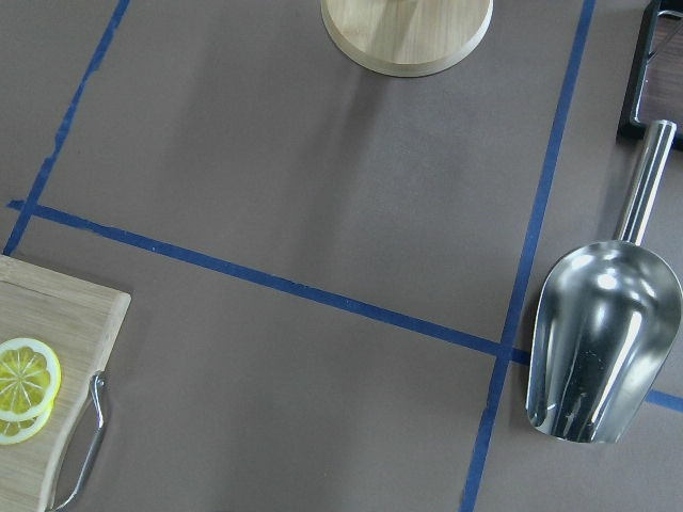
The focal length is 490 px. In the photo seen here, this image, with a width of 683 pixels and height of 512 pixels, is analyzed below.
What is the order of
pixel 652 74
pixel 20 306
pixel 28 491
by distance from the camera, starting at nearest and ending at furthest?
pixel 28 491 → pixel 20 306 → pixel 652 74

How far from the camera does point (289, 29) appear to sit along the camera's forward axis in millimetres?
434

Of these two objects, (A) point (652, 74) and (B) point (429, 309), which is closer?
(B) point (429, 309)

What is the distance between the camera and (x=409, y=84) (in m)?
0.421

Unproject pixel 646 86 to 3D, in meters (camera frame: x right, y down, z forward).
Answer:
(0.252, -0.139, 0.408)

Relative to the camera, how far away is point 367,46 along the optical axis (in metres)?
0.418

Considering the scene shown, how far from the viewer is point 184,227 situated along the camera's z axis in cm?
39.8

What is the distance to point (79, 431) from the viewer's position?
1.195 ft

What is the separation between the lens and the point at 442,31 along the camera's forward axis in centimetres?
41.9

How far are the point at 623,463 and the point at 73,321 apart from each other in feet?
1.372

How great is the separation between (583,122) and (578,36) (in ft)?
0.265

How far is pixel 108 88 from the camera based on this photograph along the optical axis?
0.425 metres

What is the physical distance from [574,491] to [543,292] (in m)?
0.144

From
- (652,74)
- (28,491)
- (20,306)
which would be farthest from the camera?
(652,74)

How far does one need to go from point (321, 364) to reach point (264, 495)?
10.1cm

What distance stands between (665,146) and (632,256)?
90 mm

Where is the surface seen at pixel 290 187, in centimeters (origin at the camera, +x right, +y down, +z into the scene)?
(-4.3, -5.5, 40.4)

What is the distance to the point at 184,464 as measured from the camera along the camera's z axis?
0.361 m

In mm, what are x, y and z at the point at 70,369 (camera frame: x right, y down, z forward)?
(-199, 85, 361)

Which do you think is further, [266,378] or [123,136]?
[123,136]

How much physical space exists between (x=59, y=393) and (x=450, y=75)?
397mm

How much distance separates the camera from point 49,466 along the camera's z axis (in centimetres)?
34.7

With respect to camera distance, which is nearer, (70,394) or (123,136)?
(70,394)
